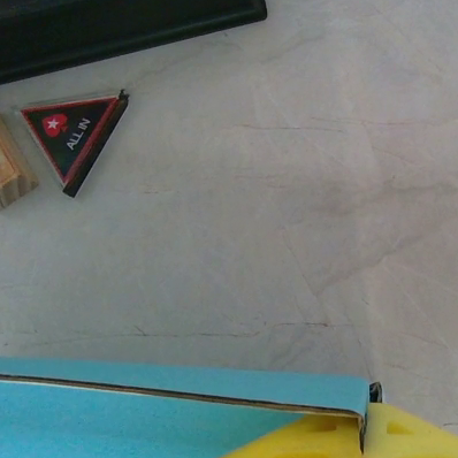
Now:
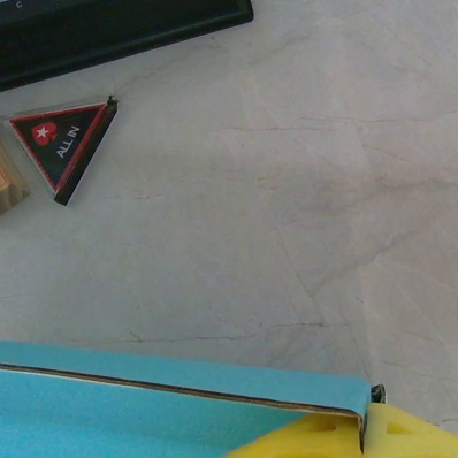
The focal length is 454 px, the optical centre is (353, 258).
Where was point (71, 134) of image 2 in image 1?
[82, 126]
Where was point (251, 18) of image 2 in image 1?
[265, 17]
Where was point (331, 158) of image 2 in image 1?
[341, 159]
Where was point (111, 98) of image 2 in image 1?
[122, 92]
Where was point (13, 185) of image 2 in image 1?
[22, 176]
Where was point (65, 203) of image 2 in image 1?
[73, 195]
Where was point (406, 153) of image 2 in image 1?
[415, 157]
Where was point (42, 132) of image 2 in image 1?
[52, 124]
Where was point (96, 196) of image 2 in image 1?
[104, 189]
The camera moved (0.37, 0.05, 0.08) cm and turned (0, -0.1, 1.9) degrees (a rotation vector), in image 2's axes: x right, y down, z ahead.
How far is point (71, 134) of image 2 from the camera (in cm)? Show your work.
In image 1: (82, 126)
Lens distortion: small
Corrected for the turn = (82, 126) rotated by (0, 0.1, -1.9) degrees = (79, 135)
Parallax in x = 79 - 71 = 8 px, too small to triangulate
Depth: about 26.1 cm
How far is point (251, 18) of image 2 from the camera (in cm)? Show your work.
In image 1: (265, 17)
Lens distortion: small
Corrected for the turn = (265, 17) rotated by (0, 0.1, -1.9) degrees = (258, 20)
Parallax in x = 258 - 251 = 7 px, too small to triangulate
Depth: about 27.8 cm
